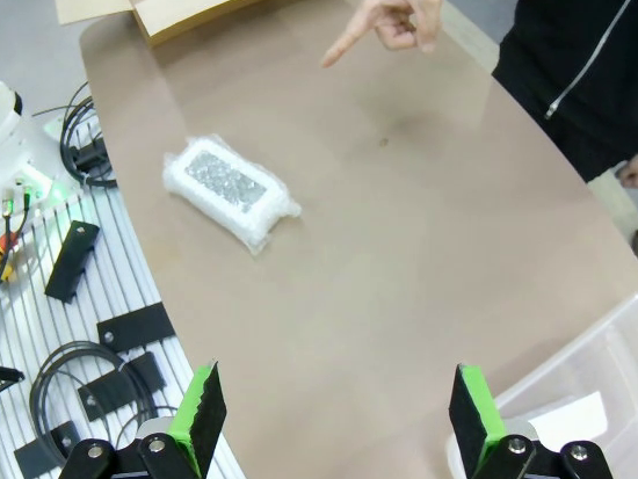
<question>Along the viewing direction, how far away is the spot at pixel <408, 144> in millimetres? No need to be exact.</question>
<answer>approx. 558 millimeters</answer>
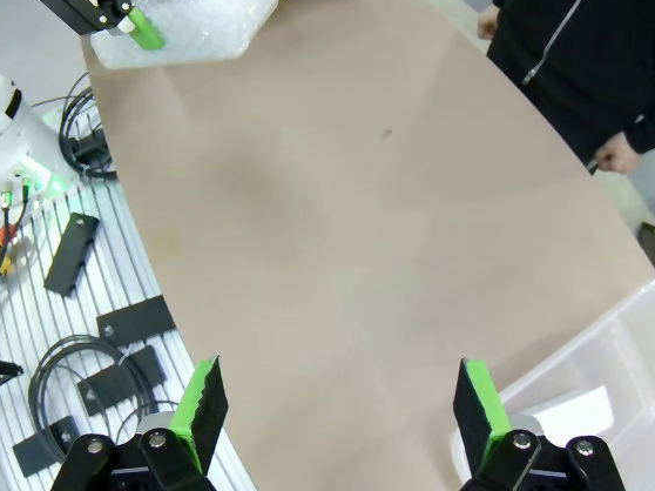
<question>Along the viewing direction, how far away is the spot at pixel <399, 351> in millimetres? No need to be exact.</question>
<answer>approx. 461 millimeters</answer>
